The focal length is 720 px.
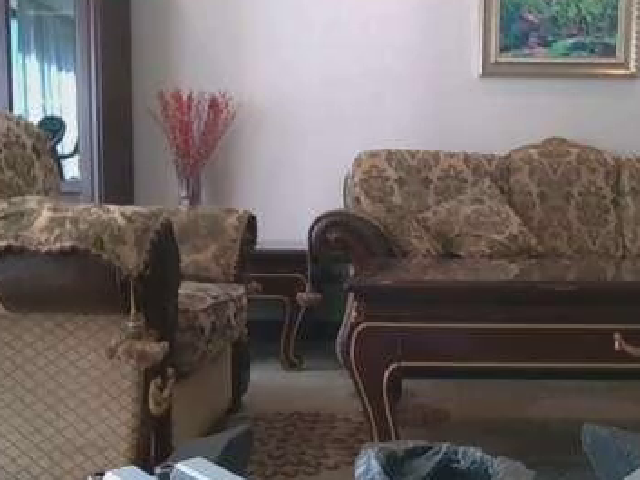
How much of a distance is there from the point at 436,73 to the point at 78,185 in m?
1.831

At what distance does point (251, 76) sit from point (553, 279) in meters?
2.525

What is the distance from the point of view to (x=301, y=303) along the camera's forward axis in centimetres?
289.2

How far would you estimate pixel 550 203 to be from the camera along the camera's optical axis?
3305 millimetres

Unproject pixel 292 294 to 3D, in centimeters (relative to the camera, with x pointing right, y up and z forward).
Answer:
(-10.8, -22.3, 292.7)

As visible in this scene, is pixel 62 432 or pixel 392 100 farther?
pixel 392 100

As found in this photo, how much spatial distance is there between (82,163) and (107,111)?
0.925 feet

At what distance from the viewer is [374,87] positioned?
3698 millimetres

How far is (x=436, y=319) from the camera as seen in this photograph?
1623 mm

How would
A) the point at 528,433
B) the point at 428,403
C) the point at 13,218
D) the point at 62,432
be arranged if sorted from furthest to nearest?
the point at 428,403
the point at 528,433
the point at 62,432
the point at 13,218

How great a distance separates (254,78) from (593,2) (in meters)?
1.764

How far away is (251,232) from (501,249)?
111.7 cm

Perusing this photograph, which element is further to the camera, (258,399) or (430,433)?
(258,399)

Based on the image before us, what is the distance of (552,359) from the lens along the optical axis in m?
1.597

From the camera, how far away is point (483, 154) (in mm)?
3410

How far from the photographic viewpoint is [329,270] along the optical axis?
2.996 m

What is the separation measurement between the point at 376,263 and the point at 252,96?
1823 mm

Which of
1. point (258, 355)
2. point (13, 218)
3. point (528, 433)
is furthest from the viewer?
point (258, 355)

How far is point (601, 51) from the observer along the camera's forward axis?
3557 millimetres

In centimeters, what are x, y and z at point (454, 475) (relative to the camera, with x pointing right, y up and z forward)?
(22.6, -39.9, 117.5)

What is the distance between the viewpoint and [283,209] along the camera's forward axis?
12.369 ft

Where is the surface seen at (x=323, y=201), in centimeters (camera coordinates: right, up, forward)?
(2.3, 19.3, 370.5)

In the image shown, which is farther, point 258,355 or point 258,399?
point 258,355
